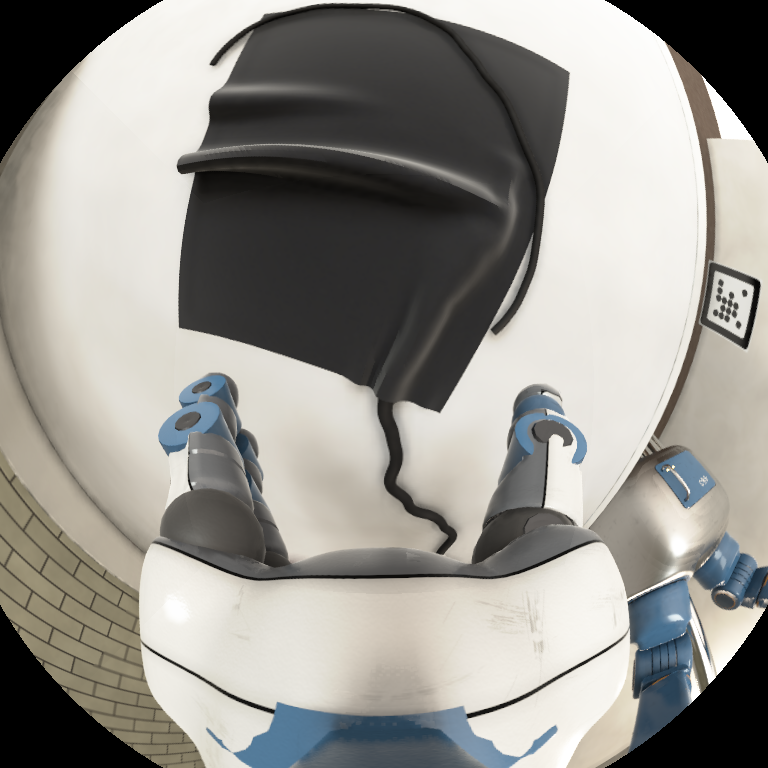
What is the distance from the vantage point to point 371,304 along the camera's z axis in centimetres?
16.9

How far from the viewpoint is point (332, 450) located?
0.233 meters

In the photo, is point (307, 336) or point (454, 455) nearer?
point (307, 336)

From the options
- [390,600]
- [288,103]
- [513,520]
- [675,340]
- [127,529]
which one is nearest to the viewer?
[390,600]

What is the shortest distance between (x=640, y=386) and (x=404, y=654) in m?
0.355

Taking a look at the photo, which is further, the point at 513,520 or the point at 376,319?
the point at 376,319

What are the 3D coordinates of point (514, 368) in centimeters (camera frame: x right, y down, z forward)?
(10.4, -1.2, 19.6)

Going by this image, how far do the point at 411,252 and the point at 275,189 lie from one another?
0.322 feet

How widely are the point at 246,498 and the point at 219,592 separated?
0.097ft

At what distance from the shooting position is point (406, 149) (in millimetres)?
118

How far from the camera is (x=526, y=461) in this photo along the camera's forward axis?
66 millimetres

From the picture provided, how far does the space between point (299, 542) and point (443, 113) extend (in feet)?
1.593

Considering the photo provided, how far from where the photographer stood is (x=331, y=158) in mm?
106

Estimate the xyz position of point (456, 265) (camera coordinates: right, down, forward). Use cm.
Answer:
(4.4, -7.1, 14.6)

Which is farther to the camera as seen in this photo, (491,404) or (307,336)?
(491,404)

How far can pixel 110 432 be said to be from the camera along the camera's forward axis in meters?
0.228

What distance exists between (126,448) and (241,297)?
1.018ft

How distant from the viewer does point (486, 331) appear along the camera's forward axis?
179 mm

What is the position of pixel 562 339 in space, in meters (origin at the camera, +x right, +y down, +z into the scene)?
(0.147, -0.037, 0.183)

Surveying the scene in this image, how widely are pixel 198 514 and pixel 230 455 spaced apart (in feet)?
0.080

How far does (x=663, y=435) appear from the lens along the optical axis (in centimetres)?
133.2

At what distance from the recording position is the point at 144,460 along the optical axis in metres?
0.250

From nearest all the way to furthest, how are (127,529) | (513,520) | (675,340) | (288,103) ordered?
(513,520) → (288,103) → (675,340) → (127,529)
